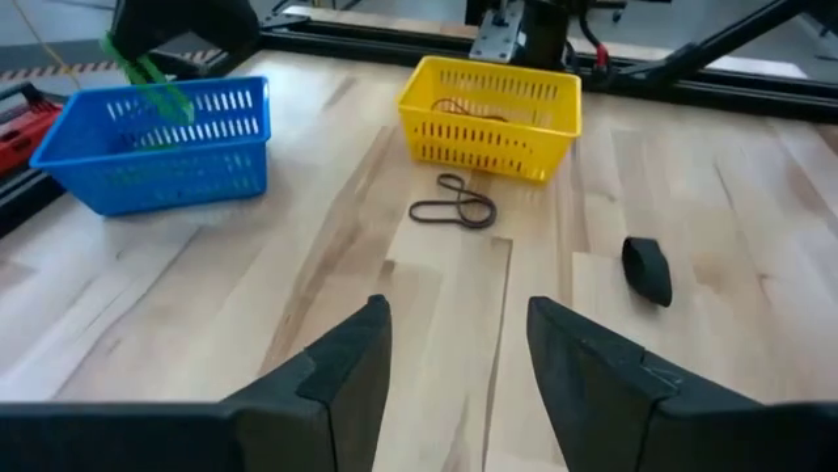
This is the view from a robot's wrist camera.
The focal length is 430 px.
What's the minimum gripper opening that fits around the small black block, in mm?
The estimated width of the small black block is 27 millimetres.
